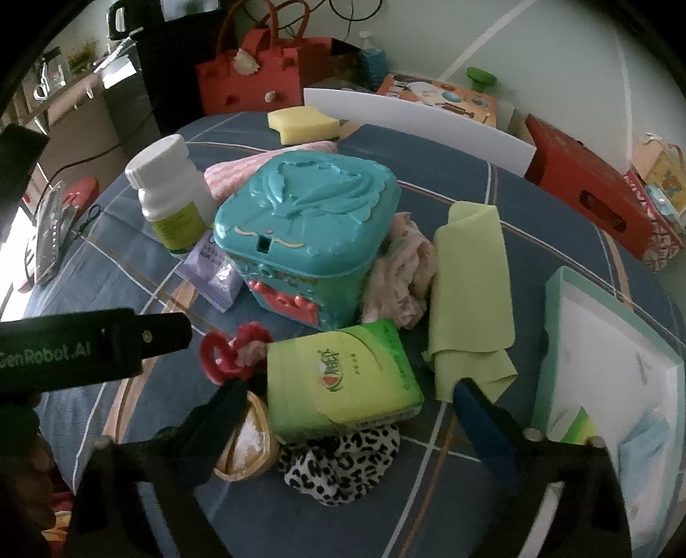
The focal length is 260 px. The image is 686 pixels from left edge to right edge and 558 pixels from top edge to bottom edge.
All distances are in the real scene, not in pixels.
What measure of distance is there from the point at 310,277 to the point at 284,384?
4.7cm

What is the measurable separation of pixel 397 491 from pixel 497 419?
0.280ft

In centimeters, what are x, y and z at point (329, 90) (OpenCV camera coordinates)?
(-3.0, -36.8, 34.9)

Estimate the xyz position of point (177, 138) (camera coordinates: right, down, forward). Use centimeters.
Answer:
(-12.1, -11.7, 13.3)

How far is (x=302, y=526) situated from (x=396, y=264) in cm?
15.5

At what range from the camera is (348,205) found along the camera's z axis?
0.109m

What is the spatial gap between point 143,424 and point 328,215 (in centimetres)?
18.5

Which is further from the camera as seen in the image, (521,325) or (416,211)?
(416,211)

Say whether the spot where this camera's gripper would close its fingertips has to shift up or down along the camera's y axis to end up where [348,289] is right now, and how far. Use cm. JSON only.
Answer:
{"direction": "up", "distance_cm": 4.2}

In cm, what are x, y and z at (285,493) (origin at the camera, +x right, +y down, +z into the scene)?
(-3.5, 10.9, 12.0)

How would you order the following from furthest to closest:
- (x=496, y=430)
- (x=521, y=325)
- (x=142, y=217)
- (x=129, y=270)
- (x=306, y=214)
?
(x=142, y=217)
(x=129, y=270)
(x=521, y=325)
(x=306, y=214)
(x=496, y=430)

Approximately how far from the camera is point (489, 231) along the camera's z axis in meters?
0.167

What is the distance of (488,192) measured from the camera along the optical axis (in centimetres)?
25.7

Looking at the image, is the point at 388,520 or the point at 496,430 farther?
the point at 388,520

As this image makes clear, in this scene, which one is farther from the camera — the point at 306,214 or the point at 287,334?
the point at 287,334

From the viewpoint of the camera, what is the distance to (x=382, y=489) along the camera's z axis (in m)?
0.122

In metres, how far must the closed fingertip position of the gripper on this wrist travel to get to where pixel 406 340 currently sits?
0.056

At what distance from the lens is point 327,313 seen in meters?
0.138

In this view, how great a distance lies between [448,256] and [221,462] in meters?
0.189

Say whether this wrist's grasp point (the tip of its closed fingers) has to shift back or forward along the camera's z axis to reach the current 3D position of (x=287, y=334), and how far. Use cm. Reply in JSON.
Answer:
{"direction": "forward", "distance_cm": 4.1}

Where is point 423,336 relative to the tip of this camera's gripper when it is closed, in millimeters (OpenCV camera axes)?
(50, -14, 41)

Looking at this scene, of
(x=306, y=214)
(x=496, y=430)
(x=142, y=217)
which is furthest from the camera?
(x=142, y=217)

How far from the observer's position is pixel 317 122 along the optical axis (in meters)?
0.267

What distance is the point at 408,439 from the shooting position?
137 mm

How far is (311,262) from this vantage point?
0.099 m

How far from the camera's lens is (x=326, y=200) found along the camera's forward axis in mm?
110

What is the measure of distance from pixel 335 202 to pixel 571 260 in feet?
0.902
